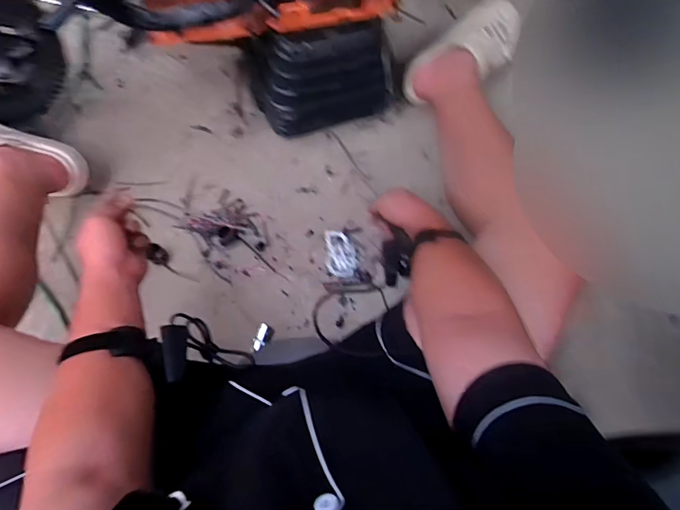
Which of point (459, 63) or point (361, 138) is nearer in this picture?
point (459, 63)

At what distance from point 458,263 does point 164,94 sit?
2.694ft

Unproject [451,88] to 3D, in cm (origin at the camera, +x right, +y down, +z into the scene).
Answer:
(21.1, -31.7, 82.1)

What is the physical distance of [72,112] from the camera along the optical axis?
96.2 centimetres

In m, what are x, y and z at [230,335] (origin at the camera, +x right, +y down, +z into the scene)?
(-0.209, 0.155, 0.828)

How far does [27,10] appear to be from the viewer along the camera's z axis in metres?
0.72

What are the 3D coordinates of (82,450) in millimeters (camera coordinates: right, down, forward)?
(-211, 160, 353)

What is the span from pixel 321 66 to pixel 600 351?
0.85 metres

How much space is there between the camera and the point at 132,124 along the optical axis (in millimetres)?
974

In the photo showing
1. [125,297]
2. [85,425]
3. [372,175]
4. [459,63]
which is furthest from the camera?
[372,175]

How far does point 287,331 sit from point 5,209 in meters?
0.49

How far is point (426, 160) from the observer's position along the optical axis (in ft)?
3.17

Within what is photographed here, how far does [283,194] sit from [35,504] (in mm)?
663

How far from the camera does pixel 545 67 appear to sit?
0.97 meters

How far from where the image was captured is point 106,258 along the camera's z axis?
50.5cm

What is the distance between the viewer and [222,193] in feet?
3.08

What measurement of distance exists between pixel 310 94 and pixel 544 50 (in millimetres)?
570

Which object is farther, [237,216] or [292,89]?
[237,216]

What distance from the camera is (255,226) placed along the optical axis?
0.88 m

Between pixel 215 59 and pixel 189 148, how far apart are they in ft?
0.82

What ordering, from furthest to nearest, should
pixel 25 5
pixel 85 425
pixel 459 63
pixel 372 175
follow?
pixel 372 175, pixel 459 63, pixel 25 5, pixel 85 425

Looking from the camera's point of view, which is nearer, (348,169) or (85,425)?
(85,425)

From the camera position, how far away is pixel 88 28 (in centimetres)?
103.0
